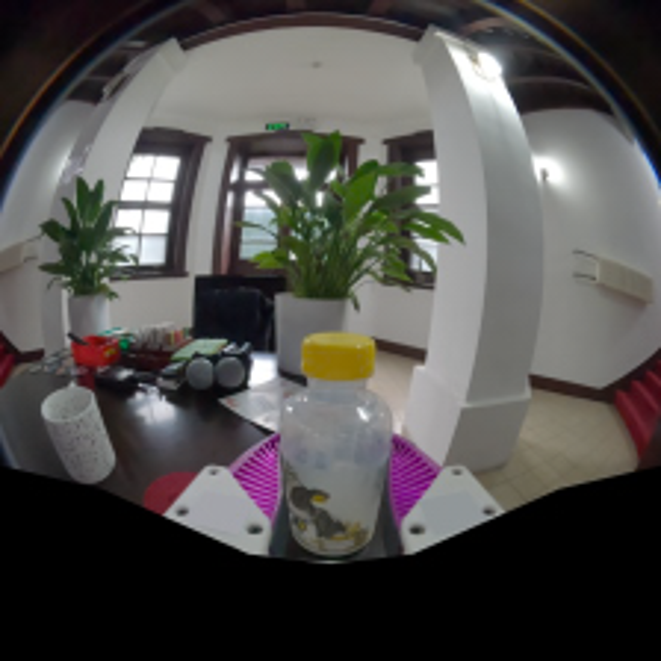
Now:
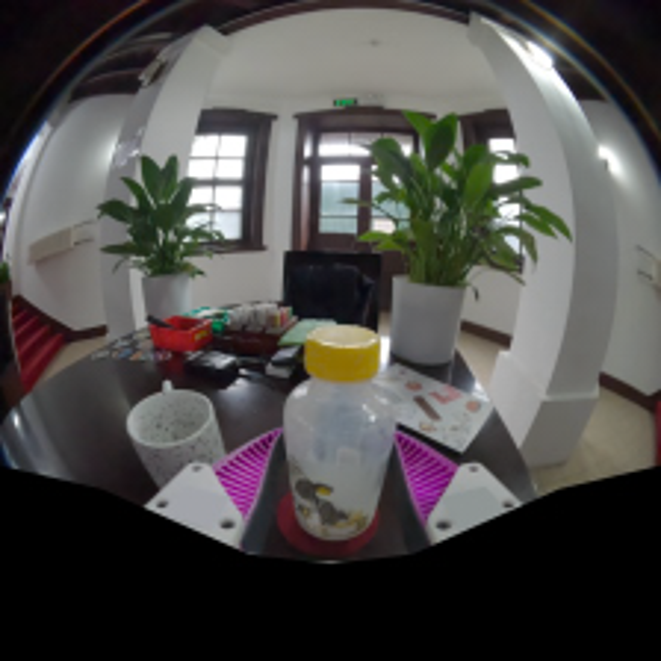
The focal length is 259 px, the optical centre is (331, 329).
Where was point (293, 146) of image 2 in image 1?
[221, 170]
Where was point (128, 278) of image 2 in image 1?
[60, 298]
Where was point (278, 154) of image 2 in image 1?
[206, 178]
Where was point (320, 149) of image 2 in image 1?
[246, 173]
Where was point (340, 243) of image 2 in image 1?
[259, 269]
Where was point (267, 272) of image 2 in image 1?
[188, 299]
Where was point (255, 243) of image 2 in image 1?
[177, 268]
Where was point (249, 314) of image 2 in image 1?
[149, 333]
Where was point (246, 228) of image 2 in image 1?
[170, 253]
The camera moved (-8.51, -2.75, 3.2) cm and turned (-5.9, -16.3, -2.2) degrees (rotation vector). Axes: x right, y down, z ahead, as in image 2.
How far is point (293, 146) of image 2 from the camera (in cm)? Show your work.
Same point in image 1: (221, 170)
Lens distortion: too large to triangulate
Depth by eye ≈ 283.9 cm
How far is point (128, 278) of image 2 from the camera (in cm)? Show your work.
Same point in image 1: (60, 298)
Lens distortion: too large to triangulate
Depth by eye ≈ 105.0 cm
